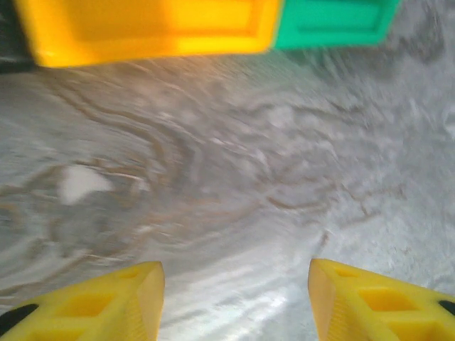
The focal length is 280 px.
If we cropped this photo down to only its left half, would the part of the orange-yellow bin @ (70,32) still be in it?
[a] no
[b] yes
[b] yes
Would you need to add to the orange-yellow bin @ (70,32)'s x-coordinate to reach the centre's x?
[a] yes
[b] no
[a] yes
